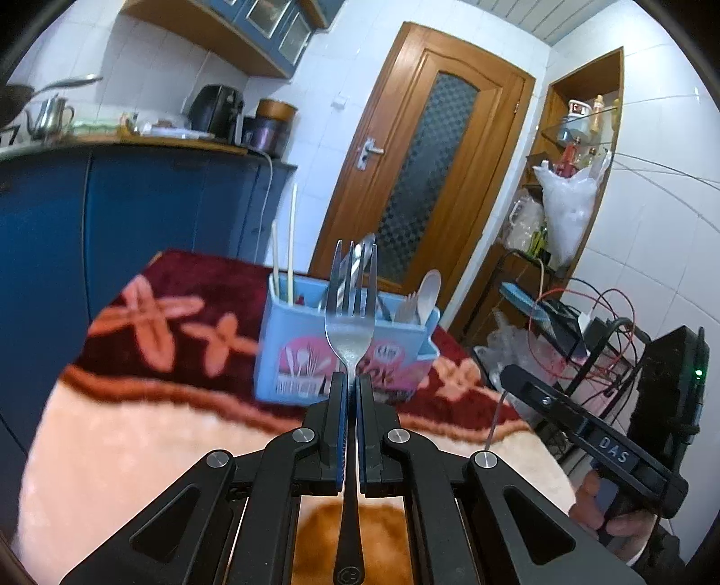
How far is pixel x=222, y=387 from me, looking through this camera? 24.1 centimetres
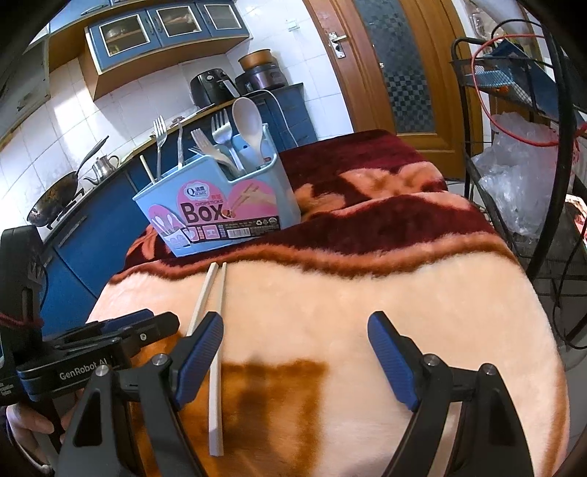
How far is pixel x=447, y=239 from me, looking through this camera? 14.8 centimetres
